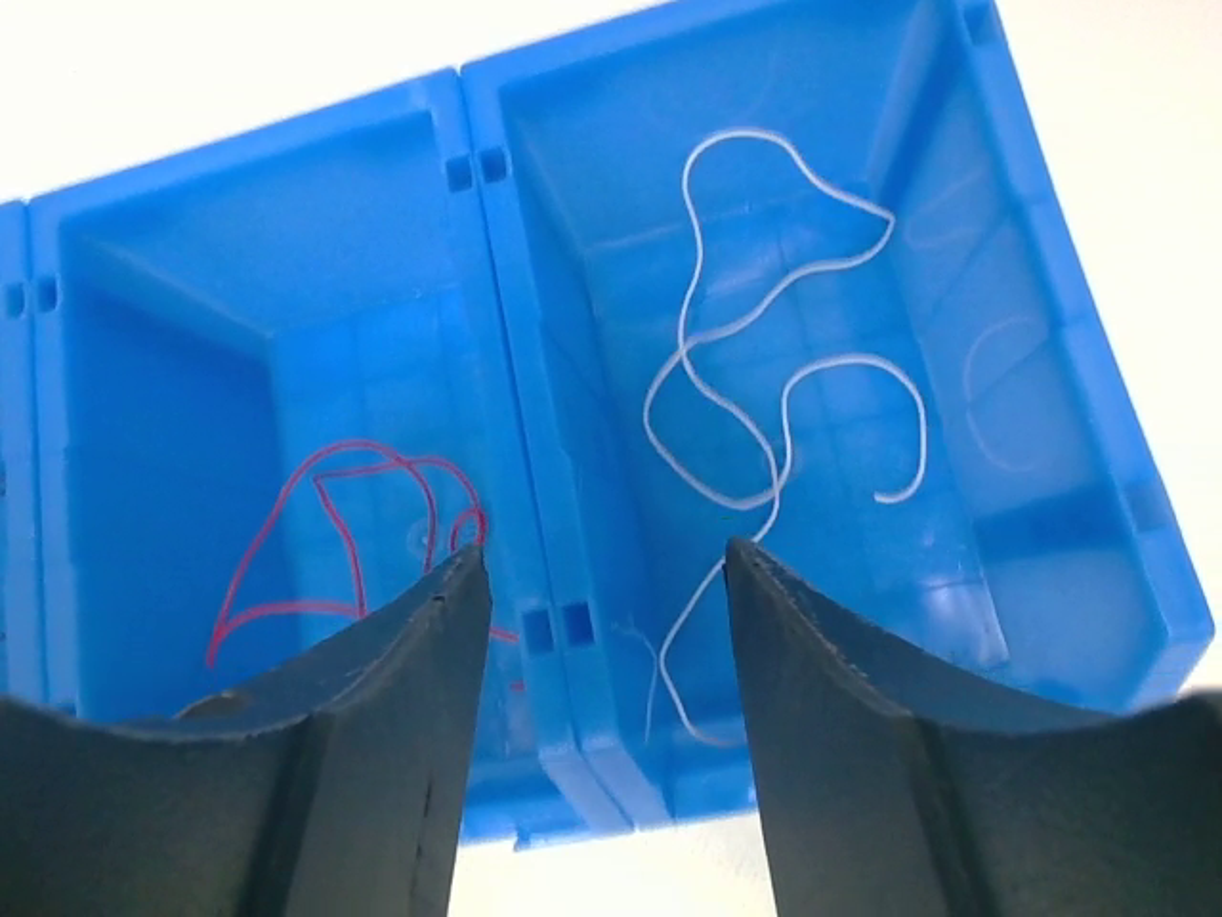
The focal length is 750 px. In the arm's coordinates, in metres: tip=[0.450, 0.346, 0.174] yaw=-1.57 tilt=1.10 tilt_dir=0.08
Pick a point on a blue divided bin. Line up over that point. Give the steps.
Blue divided bin: at (1033, 562)
Spot straight below the gripper: (672, 591)
Offset right in the picture ≈ 0.117 m
Offset up in the picture ≈ 0.005 m
Picture right, in the arm's axes = (cos(yaw), sin(yaw)) = (cos(-1.57), sin(-1.57)) = (0.001, -1.000)
Picture up, in the arm's axes = (-sin(yaw), cos(yaw)) = (1.000, 0.001)
Move = offset right * picture right + offset up * picture up = 0.117 * (0.001, -1.000) + 0.005 * (1.000, 0.001) = (0.005, -0.117) m
Goal = tip + move = (0.450, 0.346) + (0.005, -0.117) = (0.455, 0.229) m
Length of the move = sqrt(0.005^2 + (-0.117)^2) = 0.117 m
Lined up before the move (within 0.02 m)? 0.117 >= 0.02, so no
